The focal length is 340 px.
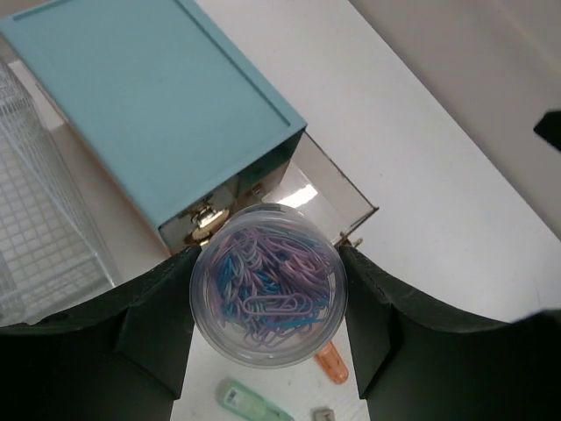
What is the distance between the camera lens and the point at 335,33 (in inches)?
22.01

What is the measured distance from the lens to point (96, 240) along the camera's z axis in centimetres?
38.1

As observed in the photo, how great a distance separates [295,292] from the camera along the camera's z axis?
0.127m

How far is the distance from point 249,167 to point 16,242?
281mm

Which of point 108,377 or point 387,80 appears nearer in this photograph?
point 108,377

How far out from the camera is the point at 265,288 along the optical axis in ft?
0.419

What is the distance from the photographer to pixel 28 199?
0.386 metres

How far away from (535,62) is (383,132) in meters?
0.202

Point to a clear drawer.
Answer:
(329, 189)

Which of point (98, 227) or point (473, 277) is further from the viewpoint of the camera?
point (473, 277)

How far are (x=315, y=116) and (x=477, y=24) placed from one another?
24.9cm

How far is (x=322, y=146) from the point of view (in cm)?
48.5

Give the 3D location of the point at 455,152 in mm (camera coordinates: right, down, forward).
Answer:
(267, -98, 529)

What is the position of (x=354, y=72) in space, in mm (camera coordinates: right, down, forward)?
(113, -226, 540)

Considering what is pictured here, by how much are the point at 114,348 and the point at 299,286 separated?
2.72 inches

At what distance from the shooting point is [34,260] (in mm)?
368

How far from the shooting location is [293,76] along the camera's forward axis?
0.514 metres

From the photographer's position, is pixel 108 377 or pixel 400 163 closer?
pixel 108 377
